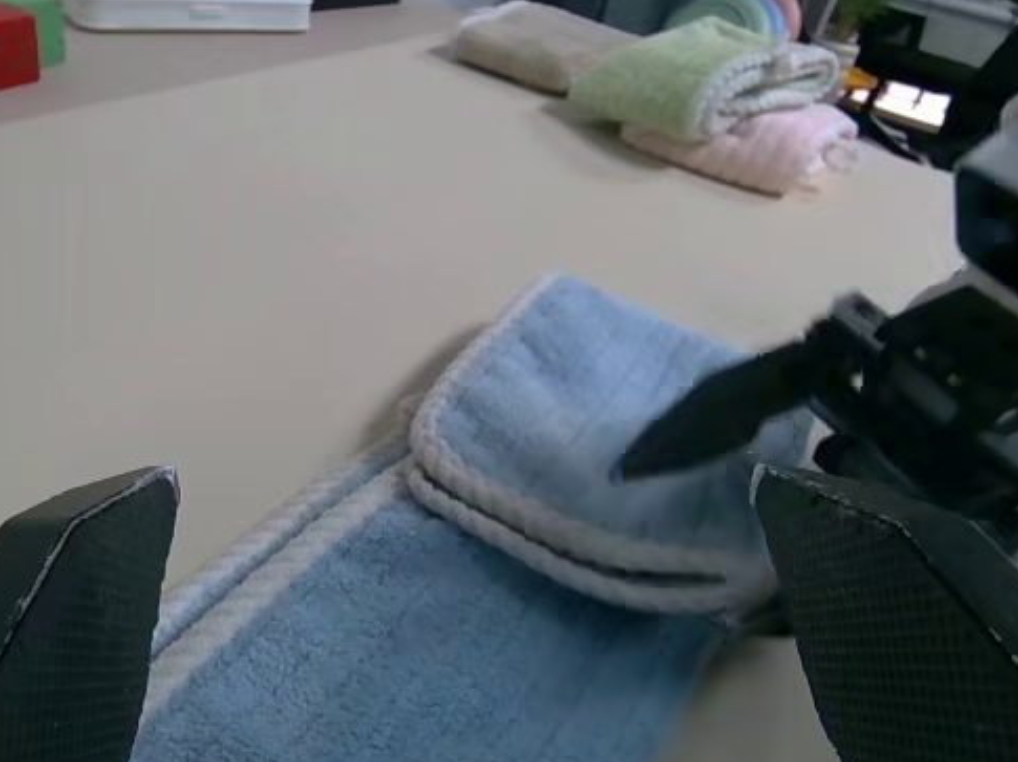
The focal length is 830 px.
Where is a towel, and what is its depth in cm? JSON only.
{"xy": [695, 78], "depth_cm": 53.9}
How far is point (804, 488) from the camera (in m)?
0.091
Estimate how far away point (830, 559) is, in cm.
8.6
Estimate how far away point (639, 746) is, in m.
0.196
